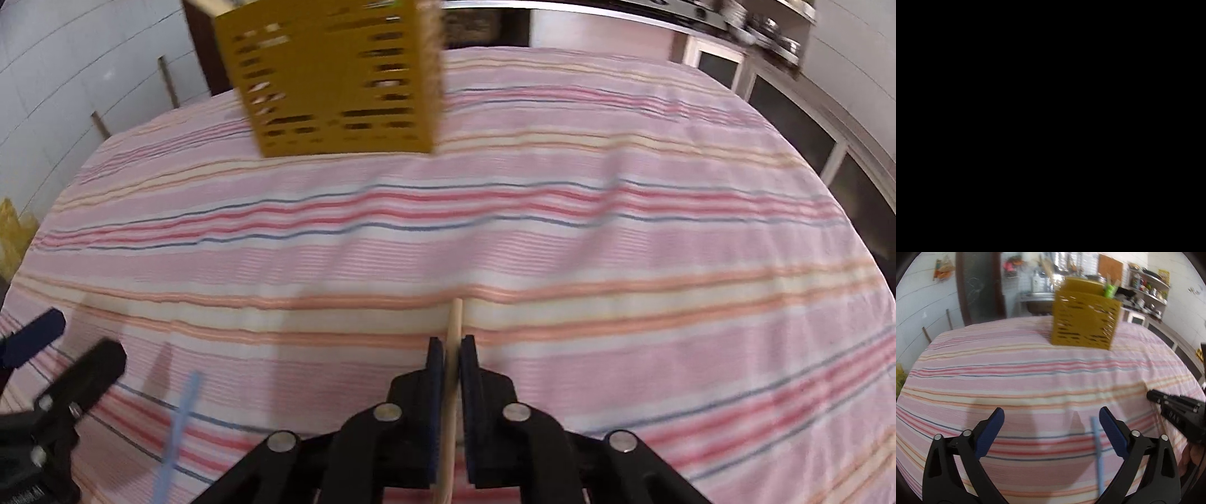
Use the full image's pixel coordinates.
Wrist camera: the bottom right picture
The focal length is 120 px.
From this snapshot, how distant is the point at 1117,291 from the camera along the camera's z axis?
3.365ft

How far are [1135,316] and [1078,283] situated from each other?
1.310 meters

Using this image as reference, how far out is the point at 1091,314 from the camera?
21.9cm

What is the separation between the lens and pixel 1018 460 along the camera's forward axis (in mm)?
107

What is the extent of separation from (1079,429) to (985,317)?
1.704 metres

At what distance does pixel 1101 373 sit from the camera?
20.9cm

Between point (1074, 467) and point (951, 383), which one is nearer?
point (1074, 467)

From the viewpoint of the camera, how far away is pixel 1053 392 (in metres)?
0.179

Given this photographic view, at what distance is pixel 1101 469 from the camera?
98mm

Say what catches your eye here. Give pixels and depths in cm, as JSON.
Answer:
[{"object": "light blue utensil", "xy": [1098, 453], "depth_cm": 11.3}, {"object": "mustard-yellow slotted utensil holder", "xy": [1085, 315], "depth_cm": 22.3}, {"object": "pink striped tablecloth", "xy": [1012, 372], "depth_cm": 20.4}]

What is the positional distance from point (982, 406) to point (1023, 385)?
0.240 feet

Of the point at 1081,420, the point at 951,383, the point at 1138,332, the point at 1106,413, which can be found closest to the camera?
the point at 1106,413

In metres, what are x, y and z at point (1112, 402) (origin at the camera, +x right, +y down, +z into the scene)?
(0.095, 0.042, 0.165)

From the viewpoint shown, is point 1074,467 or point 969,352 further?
point 969,352

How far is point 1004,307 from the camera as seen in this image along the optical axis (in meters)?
1.259

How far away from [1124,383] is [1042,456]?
183mm

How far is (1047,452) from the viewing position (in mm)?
116

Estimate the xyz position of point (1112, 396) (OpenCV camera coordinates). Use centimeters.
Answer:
(9.9, 3.4, 17.3)
